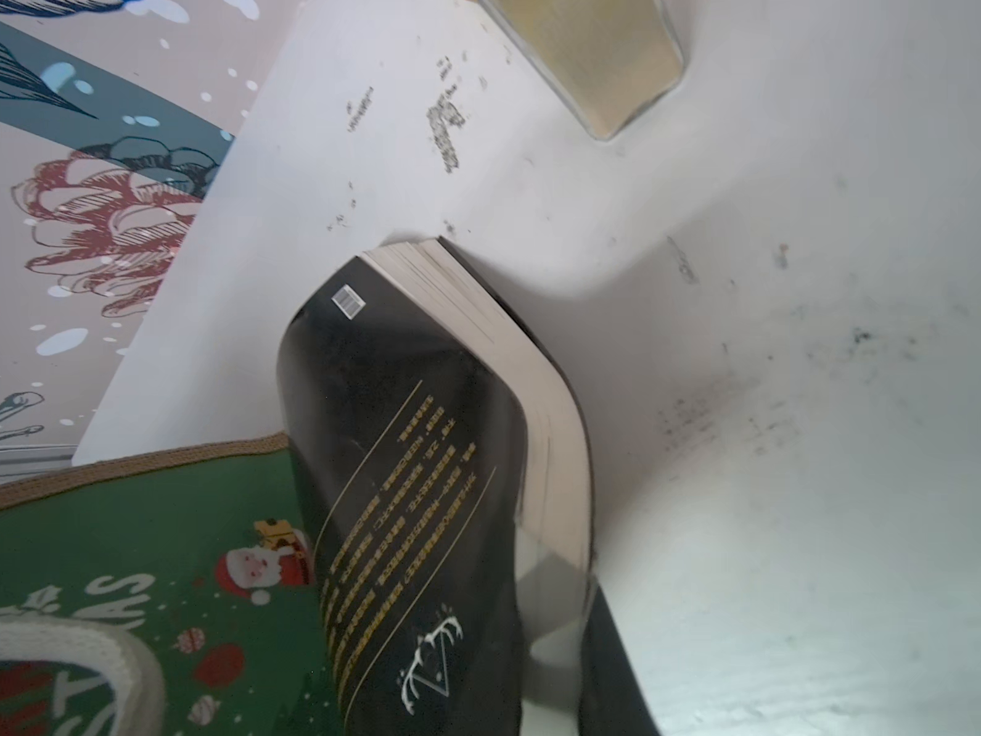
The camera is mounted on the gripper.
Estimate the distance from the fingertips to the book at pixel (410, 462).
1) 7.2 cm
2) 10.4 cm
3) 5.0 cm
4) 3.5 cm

1

